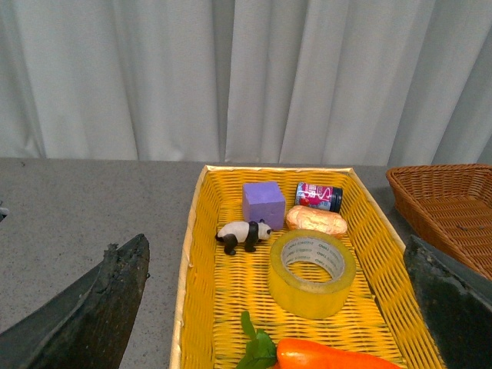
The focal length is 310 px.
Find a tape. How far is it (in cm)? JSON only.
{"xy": [311, 300], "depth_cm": 35.9}
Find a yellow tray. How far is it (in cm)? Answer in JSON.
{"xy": [380, 322], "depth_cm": 38.0}
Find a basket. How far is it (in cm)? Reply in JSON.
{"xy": [444, 200], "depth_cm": 60.7}
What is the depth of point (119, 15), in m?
0.549
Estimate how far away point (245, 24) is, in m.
0.532
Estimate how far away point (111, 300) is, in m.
0.076
